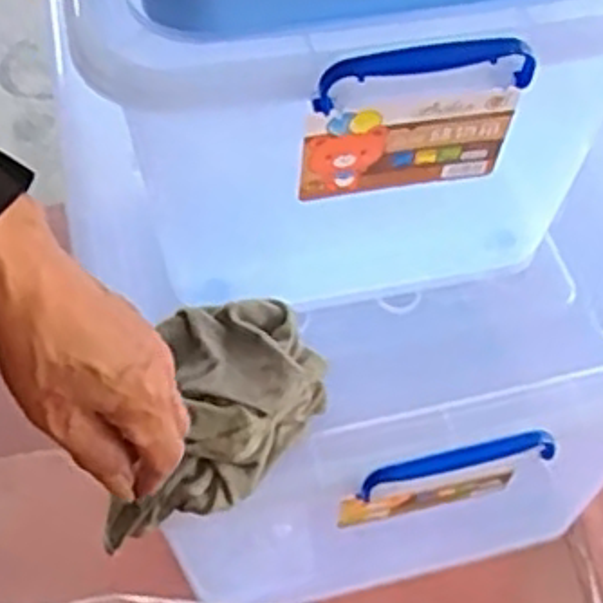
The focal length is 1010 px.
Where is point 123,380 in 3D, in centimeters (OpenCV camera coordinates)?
(-8.5, 3.7, 49.4)

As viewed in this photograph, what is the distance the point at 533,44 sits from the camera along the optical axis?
67.0 cm

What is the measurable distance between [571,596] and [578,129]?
59.5 cm

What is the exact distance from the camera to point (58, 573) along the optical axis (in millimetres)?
1242

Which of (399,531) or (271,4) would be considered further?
(399,531)

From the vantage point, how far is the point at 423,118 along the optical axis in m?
0.737

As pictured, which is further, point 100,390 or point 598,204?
point 598,204

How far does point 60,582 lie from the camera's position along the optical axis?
1232 millimetres

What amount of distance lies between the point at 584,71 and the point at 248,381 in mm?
488

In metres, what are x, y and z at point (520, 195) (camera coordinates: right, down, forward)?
(0.223, -0.107, 1.014)

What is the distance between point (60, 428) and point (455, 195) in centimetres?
61.4

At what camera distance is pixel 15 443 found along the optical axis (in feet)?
4.497

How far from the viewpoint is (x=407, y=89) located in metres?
0.662

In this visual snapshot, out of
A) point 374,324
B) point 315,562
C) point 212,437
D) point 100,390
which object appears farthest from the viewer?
point 315,562

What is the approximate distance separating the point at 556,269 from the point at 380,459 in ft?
0.904

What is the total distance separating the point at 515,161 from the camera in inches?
40.42

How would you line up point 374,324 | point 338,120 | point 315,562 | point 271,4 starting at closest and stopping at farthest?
point 271,4, point 338,120, point 374,324, point 315,562

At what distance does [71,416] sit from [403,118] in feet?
1.160

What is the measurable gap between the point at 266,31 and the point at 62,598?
0.811 m

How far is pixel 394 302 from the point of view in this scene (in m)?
0.965

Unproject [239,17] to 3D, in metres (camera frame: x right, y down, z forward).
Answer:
(-0.040, -0.182, 0.631)

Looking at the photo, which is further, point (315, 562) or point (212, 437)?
point (315, 562)

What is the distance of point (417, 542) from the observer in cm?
125.7
